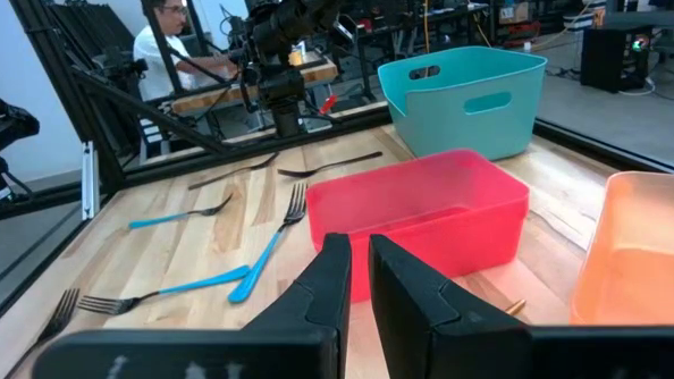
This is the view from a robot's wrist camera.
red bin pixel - [424, 210]
